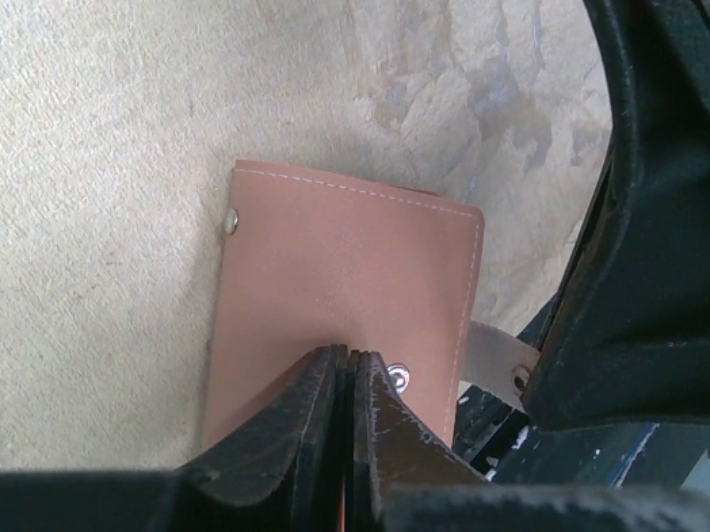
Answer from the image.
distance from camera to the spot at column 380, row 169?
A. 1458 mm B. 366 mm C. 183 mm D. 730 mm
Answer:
C. 183 mm
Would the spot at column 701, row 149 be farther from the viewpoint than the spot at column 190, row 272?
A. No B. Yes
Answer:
A. No
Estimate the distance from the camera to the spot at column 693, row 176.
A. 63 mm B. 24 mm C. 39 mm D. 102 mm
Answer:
D. 102 mm
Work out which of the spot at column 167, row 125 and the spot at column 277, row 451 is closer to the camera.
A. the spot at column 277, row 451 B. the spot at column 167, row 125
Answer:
A. the spot at column 277, row 451
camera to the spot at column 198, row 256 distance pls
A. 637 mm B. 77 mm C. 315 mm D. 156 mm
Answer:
D. 156 mm
